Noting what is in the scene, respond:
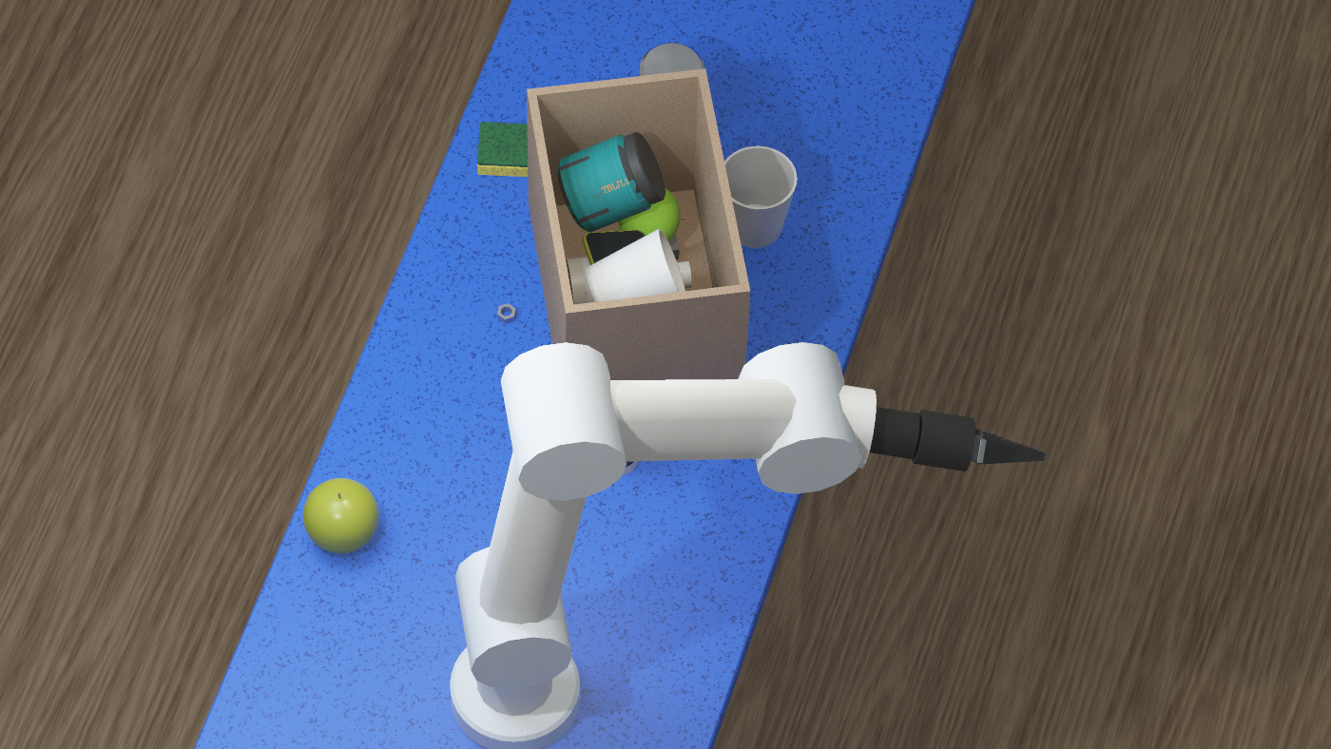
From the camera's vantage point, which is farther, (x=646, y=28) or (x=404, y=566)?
(x=646, y=28)

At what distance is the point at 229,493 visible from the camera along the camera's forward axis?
18.432 feet

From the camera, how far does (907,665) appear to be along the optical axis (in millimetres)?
5500

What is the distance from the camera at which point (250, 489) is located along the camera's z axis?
562.3cm

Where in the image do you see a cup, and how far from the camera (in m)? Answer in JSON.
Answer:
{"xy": [636, 271], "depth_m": 4.761}

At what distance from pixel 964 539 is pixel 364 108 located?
40.87 inches

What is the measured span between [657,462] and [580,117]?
395mm

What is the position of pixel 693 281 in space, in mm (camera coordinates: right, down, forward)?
(32, -105, 4958)

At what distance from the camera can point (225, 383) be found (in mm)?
5709

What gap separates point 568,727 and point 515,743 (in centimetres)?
6.5

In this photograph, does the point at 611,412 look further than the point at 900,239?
No

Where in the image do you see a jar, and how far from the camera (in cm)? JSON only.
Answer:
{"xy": [610, 181], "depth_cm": 483.3}

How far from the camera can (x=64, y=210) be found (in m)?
5.852

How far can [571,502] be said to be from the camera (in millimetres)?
4275

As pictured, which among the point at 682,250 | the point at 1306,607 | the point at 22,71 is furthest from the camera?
the point at 22,71

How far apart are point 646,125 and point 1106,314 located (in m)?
1.091

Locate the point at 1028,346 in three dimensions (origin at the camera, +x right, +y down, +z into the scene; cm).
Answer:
(47.7, -3.7, 576.3)

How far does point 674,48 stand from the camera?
16.414 ft

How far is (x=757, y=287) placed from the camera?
16.270ft
